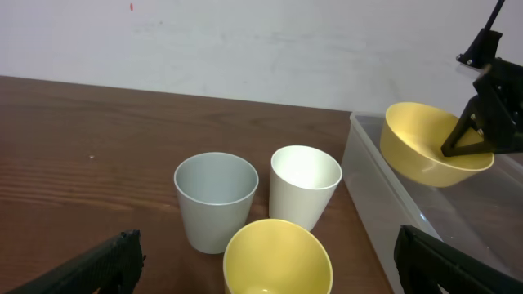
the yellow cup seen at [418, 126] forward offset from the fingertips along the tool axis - 26 cm
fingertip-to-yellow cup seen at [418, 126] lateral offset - 21 cm right
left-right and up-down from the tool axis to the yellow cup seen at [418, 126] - 21 cm right and 6 cm down
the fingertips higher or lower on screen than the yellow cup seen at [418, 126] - lower
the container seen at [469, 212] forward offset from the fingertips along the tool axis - 23 cm
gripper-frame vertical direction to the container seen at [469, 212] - down
